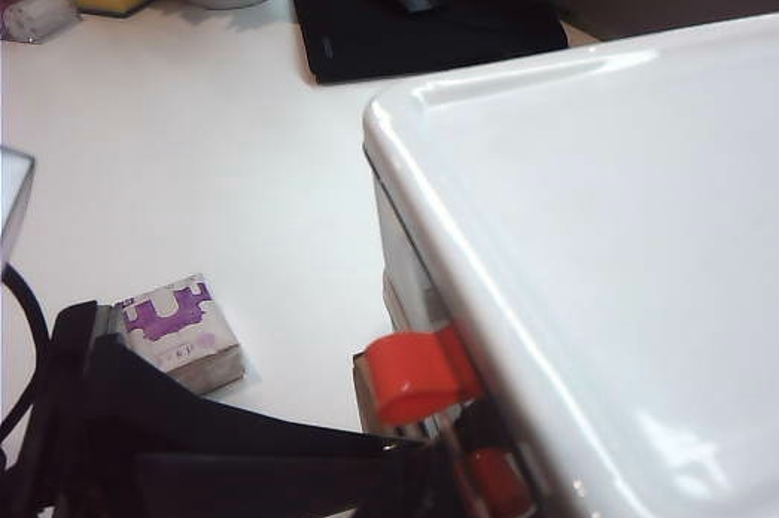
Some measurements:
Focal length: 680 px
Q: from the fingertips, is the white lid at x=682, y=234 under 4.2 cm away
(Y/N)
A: N.
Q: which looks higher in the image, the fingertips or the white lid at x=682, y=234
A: The white lid at x=682, y=234.
